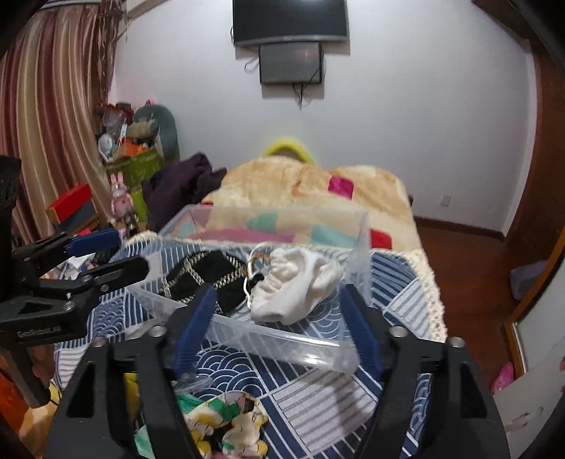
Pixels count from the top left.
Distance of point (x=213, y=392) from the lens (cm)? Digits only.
16.4
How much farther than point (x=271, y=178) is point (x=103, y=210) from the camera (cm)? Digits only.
65.3
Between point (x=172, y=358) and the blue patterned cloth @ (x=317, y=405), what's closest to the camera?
point (x=172, y=358)
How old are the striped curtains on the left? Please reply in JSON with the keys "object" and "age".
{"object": "striped curtains", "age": "can't tell from the photo"}
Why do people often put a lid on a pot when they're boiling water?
A lid traps heat and steam, so the water boils faster.
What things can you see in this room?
I can see a clear plastic bin with fabric items in it, a bed with a blue patterned cover, a wall-mounted screen, striped curtains, some toys and black gripper parts.
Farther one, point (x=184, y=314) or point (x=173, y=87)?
point (x=173, y=87)
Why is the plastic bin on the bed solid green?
The bin on the bed isn't green; it's clear, see-through plastic.
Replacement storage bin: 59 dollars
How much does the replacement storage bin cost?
59 dollars
